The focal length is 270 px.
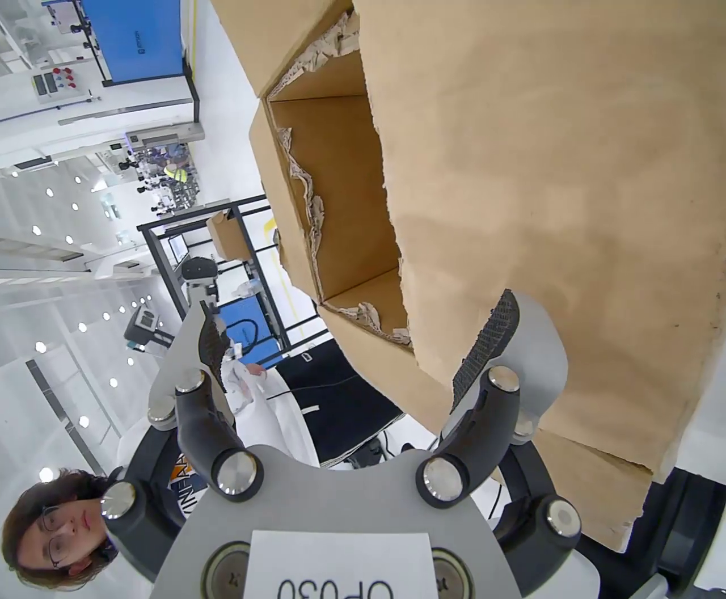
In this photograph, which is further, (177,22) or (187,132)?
(187,132)

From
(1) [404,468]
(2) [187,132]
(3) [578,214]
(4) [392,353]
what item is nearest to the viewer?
(1) [404,468]

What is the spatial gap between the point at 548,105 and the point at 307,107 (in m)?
0.243

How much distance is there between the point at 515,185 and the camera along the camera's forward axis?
0.346 feet

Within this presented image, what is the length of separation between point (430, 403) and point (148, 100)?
4.732 meters

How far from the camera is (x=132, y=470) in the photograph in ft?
0.223

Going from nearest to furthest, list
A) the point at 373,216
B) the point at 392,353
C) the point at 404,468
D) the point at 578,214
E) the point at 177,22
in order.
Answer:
the point at 404,468
the point at 578,214
the point at 392,353
the point at 373,216
the point at 177,22

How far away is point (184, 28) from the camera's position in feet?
9.540

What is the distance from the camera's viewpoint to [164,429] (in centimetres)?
7.4

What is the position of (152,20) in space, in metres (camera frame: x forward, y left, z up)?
(2.581, 2.001, 2.774)

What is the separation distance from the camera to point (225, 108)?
2814 millimetres

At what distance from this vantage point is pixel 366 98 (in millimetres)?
305

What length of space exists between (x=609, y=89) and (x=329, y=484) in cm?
13.5

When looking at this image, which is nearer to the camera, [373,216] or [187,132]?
[373,216]

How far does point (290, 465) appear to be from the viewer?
63 millimetres

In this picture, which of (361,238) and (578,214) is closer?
(578,214)

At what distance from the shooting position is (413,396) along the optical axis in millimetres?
253

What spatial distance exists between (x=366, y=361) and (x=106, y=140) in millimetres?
4983

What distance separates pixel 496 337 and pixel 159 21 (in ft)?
14.022

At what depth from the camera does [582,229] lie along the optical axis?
0.092 metres

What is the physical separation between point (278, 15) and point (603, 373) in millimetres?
269

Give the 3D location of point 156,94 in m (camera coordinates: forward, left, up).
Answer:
(3.355, 2.439, 2.480)

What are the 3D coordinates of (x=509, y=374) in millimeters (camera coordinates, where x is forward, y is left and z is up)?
(71, -44, -24)
